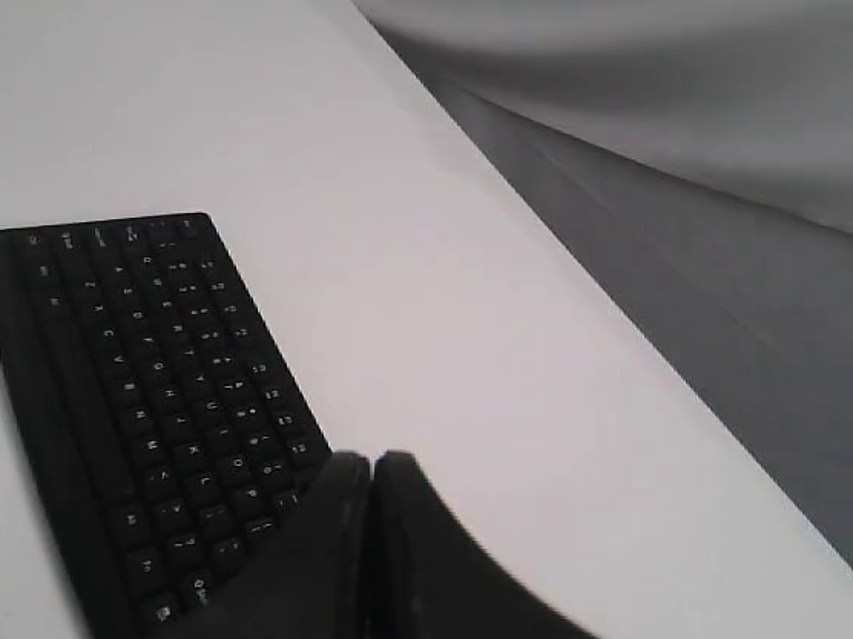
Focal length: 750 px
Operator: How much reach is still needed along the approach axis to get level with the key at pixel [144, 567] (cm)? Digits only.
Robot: 18.5
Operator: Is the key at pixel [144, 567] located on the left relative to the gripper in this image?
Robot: Yes
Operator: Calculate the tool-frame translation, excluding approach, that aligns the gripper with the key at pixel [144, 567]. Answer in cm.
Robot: left 9.7 / down 14.5
